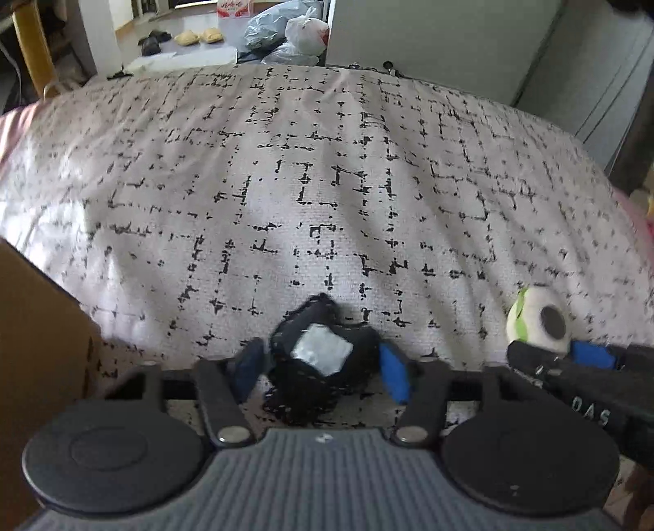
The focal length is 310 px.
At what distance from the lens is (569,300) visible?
190 mm

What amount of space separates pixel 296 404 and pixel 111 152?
10.30 inches

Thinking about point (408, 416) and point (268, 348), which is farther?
point (268, 348)

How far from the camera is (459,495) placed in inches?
1.59

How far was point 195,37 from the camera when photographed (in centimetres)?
124.3

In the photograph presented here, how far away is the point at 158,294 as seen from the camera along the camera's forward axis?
0.160 metres

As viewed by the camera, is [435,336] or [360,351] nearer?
[360,351]

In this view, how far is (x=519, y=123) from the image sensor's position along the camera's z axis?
0.290 m

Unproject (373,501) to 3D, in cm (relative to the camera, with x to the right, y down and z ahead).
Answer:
(0.9, 4.0, 4.2)

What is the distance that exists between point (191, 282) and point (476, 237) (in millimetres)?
199

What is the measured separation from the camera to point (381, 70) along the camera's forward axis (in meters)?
1.051

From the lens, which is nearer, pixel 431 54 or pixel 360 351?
pixel 360 351

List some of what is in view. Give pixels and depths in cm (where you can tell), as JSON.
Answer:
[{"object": "white cabinet", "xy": [429, 36], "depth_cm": 89.3}, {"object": "patterned bedspread", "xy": [327, 184], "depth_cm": 21.2}, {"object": "cardboard box", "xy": [36, 347]}]

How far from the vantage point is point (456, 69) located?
1.008 m

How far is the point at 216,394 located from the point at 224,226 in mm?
135

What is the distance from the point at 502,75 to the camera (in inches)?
38.40

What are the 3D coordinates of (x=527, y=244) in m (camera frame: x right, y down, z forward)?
(0.169, -0.023, 0.210)

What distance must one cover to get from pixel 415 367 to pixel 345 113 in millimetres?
241
